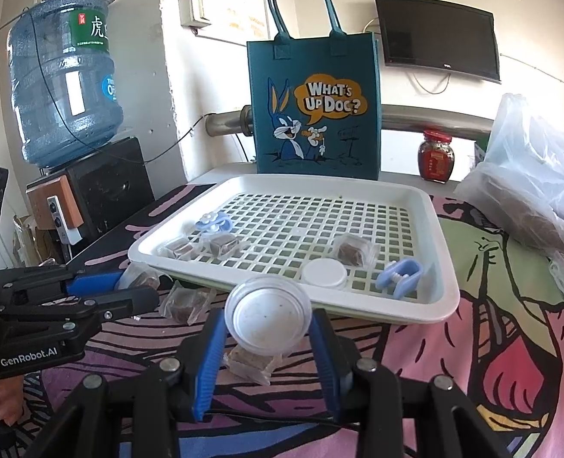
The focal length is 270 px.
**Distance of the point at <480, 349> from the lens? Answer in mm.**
Approx. 148mm

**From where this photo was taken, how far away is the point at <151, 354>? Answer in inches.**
Approx. 6.9in

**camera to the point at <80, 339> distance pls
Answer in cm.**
Approx. 9.0cm

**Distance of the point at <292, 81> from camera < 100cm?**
Yes

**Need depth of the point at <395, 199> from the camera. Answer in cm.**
Approx. 35.5cm

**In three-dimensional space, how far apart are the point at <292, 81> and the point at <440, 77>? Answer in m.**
Approx. 1.307m

